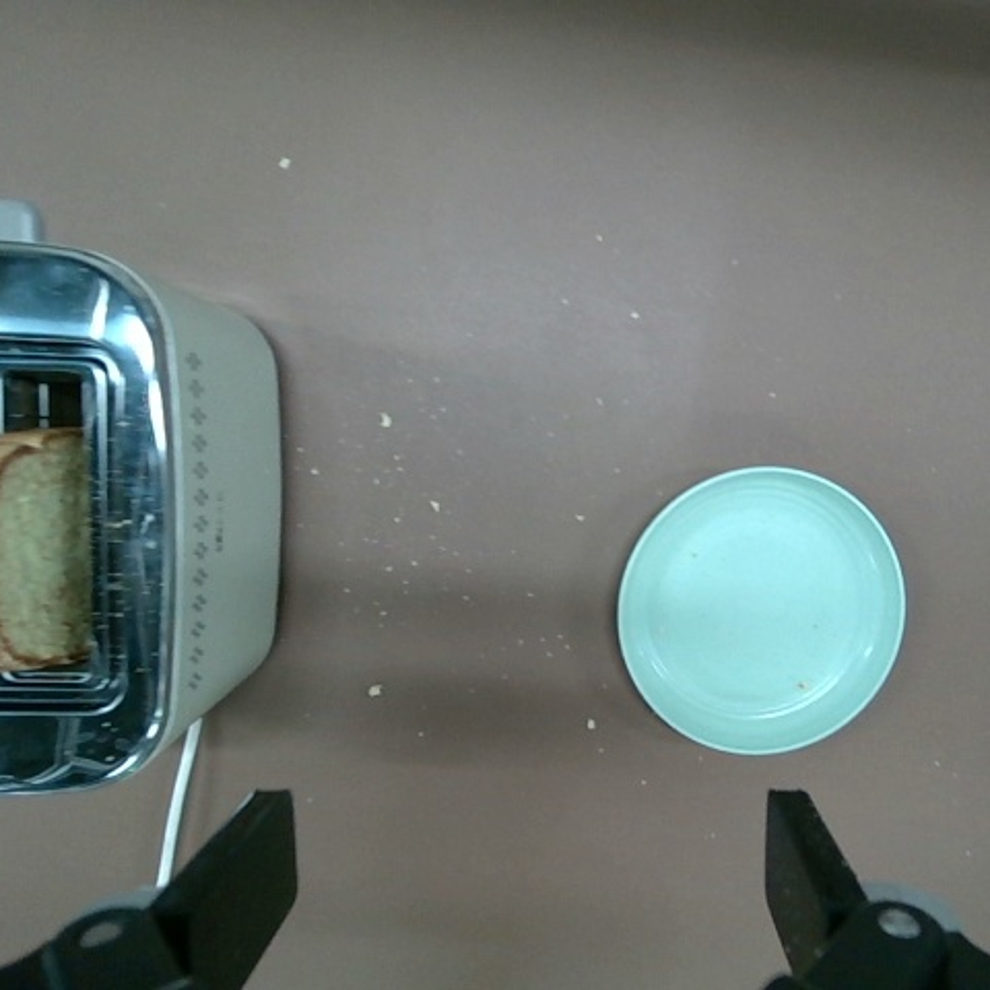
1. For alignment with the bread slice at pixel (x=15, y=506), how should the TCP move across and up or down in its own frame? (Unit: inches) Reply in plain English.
Aligning the claw with the bread slice at pixel (x=15, y=506) in gripper coordinates takes 8.9 inches left and 1.8 inches up.
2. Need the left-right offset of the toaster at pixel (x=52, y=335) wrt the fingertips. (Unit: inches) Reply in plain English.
Seen from the wrist camera, the toaster at pixel (x=52, y=335) is offset from the fingertips by 8.7 inches left.
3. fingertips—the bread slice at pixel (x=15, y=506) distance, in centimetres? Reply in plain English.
Right now, the bread slice at pixel (x=15, y=506) is 28.7 centimetres from the gripper tips.
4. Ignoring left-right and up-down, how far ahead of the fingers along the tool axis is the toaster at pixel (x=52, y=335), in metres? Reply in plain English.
The gripper's remaining advance to be level with the toaster at pixel (x=52, y=335) is 0.190 metres.
